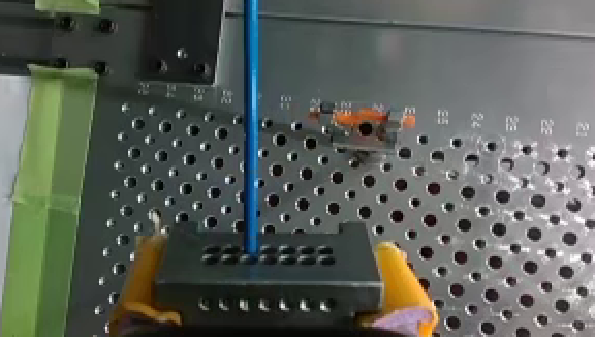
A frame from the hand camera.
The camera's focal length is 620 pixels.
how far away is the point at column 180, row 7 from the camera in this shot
0.417 m
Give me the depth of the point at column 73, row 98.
0.430 m
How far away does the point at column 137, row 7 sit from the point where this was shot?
0.427 m
